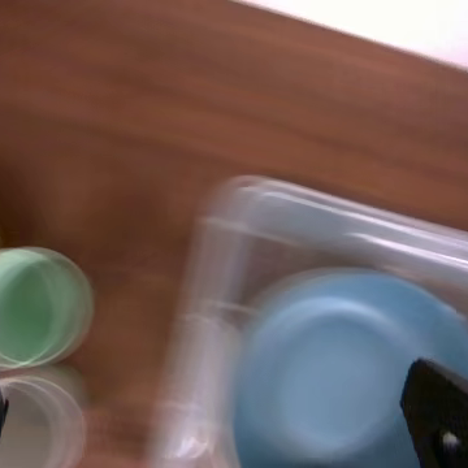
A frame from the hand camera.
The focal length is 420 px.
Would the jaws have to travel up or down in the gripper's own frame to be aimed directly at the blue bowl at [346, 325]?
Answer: down
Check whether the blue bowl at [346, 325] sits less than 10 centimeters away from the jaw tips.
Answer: no
